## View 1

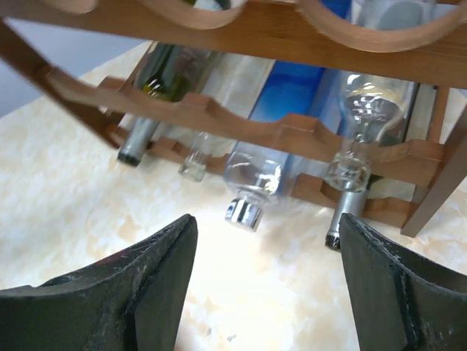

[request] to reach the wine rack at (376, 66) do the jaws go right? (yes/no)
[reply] yes
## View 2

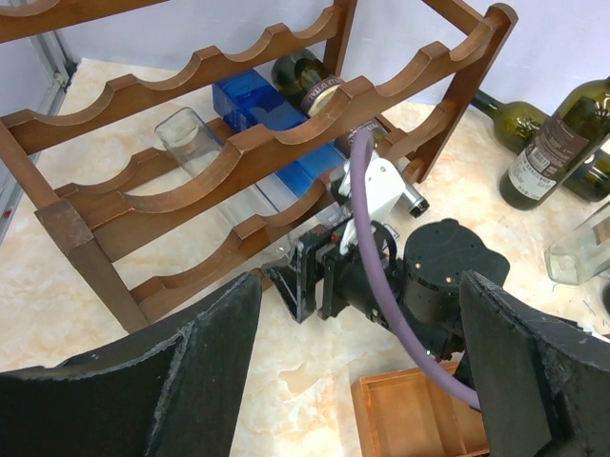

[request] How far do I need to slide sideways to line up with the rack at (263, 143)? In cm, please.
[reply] 6.0 centimeters left
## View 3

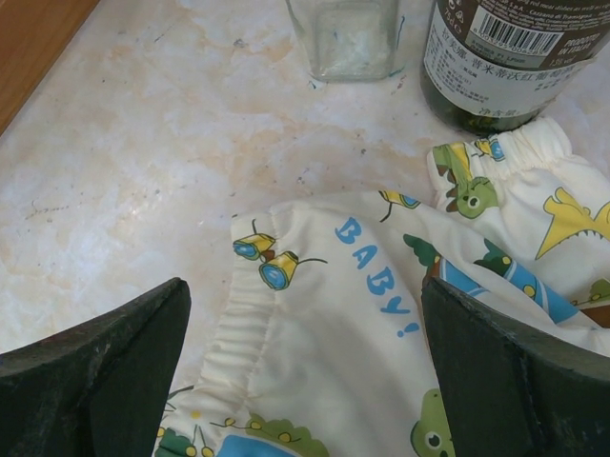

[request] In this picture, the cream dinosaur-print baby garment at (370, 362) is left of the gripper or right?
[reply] right
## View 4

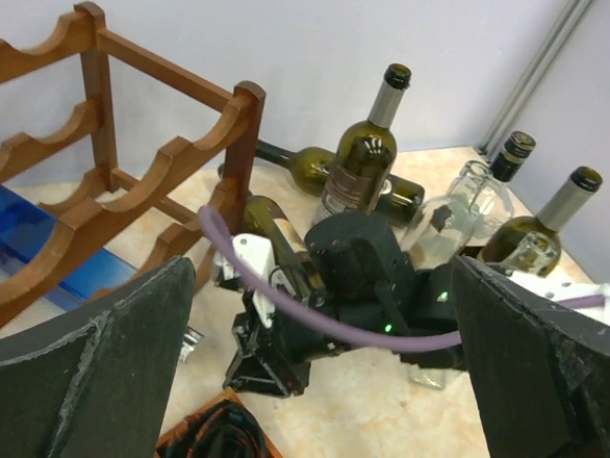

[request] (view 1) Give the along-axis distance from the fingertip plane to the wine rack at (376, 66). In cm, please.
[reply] around 6.1 centimeters
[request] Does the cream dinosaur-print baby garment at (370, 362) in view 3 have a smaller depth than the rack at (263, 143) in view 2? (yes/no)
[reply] yes
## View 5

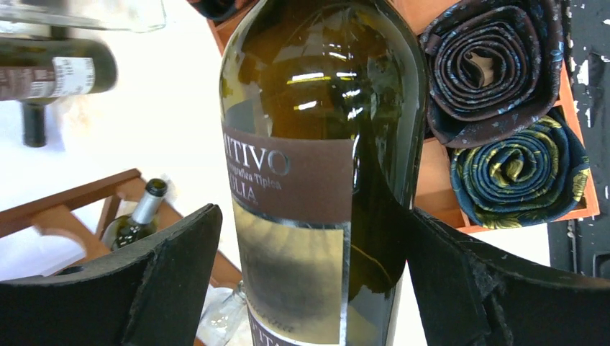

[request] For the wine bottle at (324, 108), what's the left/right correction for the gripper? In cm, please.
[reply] 0.4 centimeters right
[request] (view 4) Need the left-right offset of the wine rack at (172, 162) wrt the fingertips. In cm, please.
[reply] 11.8 centimeters left
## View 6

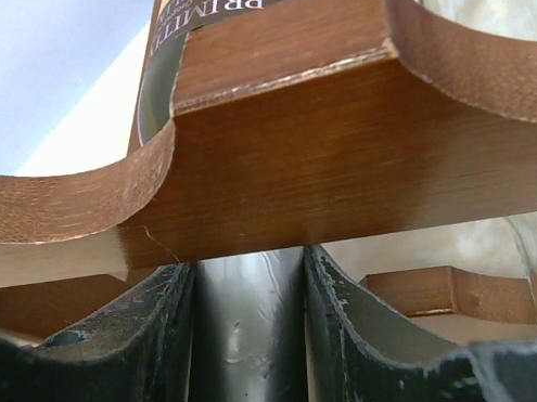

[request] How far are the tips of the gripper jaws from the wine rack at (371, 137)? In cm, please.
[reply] around 9.8 centimeters
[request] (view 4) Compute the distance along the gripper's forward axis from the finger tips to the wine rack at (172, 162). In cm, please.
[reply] around 17.9 centimeters
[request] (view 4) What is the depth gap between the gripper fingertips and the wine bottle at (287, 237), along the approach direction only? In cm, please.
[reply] around 26.3 centimeters
